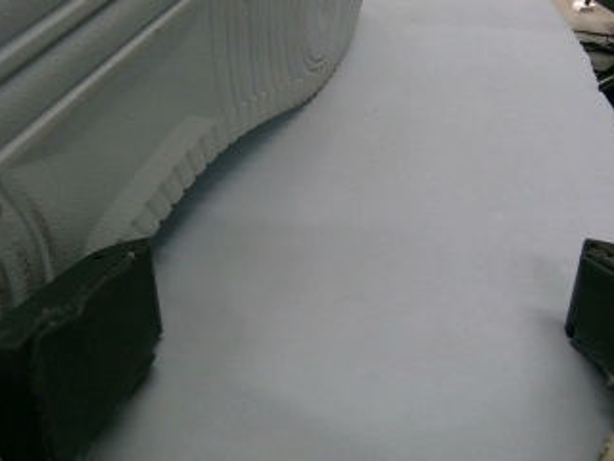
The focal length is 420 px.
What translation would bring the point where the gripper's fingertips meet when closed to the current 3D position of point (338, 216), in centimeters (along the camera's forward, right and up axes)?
(0.9, -0.5, 1.1)

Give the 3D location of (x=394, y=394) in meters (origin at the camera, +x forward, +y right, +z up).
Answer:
(0.087, 0.018, -0.034)

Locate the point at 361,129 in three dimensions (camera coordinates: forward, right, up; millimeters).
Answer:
(148, 20, 36)

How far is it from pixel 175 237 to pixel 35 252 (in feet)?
0.15

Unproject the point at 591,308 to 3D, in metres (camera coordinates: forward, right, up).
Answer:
(0.076, 0.054, -0.015)

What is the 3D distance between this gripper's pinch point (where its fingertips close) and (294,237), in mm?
18

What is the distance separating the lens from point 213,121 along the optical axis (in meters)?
0.11

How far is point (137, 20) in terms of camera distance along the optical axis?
8.0 centimetres

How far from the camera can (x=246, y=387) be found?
8.9cm

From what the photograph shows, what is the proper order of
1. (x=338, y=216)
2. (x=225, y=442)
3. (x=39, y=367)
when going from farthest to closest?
(x=338, y=216)
(x=225, y=442)
(x=39, y=367)

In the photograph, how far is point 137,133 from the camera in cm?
9.0

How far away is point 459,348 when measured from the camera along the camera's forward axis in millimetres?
93

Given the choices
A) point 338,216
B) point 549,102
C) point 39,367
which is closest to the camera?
point 39,367

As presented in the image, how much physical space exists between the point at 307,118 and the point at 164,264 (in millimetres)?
76

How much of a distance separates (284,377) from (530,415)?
51 mm

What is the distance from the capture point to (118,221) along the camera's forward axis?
91 mm

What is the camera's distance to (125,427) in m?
0.09

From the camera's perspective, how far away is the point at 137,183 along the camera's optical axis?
3.71 inches

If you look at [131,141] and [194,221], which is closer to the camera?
[131,141]

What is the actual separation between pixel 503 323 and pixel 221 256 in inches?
2.86

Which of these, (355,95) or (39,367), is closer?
(39,367)

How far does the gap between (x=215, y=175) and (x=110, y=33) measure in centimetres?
6.2

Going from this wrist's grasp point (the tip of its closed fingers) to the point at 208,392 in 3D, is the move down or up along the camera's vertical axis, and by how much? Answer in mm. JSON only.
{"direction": "down", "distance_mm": 28}

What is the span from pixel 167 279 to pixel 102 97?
48 mm

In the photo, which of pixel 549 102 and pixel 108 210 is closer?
pixel 108 210

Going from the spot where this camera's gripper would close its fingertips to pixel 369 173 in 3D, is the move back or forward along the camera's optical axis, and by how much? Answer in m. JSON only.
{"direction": "forward", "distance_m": 0.021}

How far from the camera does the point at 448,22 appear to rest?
0.21 meters
